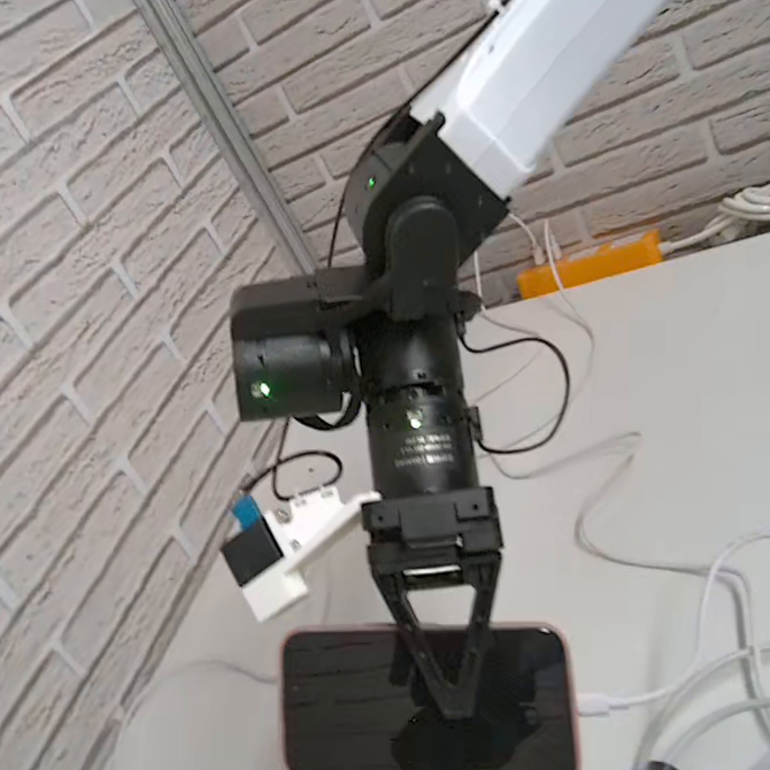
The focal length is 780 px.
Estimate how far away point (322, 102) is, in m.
0.925
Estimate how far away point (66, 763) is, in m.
0.671
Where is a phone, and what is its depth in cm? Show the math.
Position in the image: (362, 724)
Opposite edges: (283, 705), (572, 707)
Size in pixels = sqrt((572 - 283)**2 + (707 - 705)**2) = 289 px
Physical size ~ 14.8 cm
Depth = focal length * physical size / size in pixels = 780 * 14.8 / 289 = 39.9 cm
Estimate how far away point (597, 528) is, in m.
0.585
